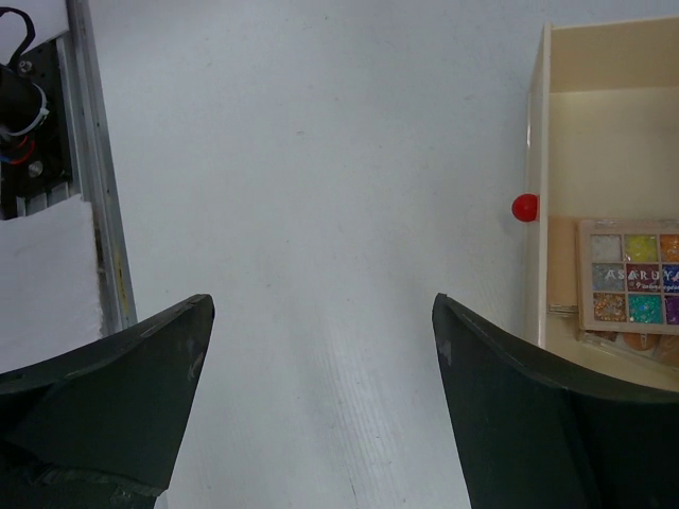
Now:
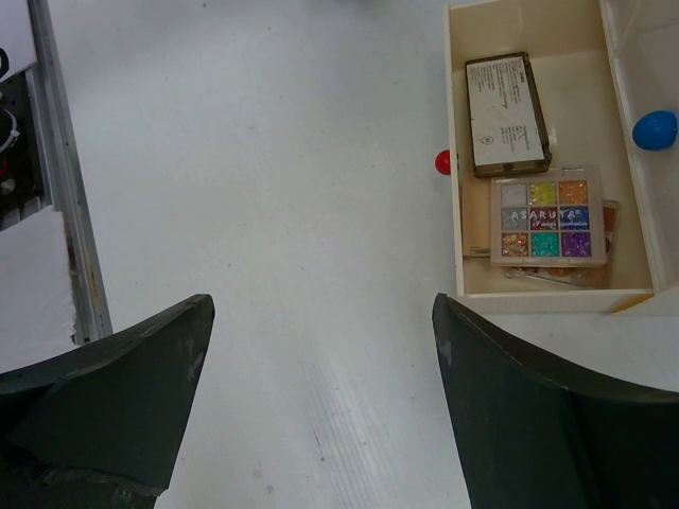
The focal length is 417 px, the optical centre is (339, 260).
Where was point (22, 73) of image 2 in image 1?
[53, 42]
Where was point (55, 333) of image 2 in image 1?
[81, 335]
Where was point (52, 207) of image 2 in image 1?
[81, 196]
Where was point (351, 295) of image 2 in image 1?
[401, 336]
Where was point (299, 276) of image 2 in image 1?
[345, 307]
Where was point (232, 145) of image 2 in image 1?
[279, 150]
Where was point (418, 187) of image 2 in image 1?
[485, 224]
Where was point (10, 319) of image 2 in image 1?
[33, 313]
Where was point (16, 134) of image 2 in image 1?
[45, 112]
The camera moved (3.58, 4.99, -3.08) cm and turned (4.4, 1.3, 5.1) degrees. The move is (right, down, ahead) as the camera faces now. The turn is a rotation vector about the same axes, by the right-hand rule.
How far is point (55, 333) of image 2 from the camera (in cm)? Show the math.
Match in image 1: (81, 335)
Lens distortion: small
Without the rotation = (81, 335) rotated by (-4.4, -1.3, -5.1) degrees = (72, 394)
Parallax in y = 394 - 333 = 61 px
Pixels from centre = 394 - 260 = 134 px
Depth = (focal length * move down - pixels from centre * move ahead) / parallax = (417 * 4.99 - 134 * (-3.08)) / 61 = (2080.83 - (-412.72)) / 61 = 2493.55 / 61 = 40.9 cm
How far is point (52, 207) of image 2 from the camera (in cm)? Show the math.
Match in image 1: (81, 196)
Lens distortion: small
Without the rotation = (81, 196) rotated by (-4.4, -1.3, -5.1) degrees = (66, 251)
Parallax in y = 251 - 207 = 44 px
Pixels from centre = 251 - 260 = -9 px
Depth = (focal length * move down - pixels from centre * move ahead) / parallax = (417 * 4.99 - (-9) * (-3.08)) / 44 = (2080.83 - 27.72) / 44 = 2053.11 / 44 = 46.7 cm
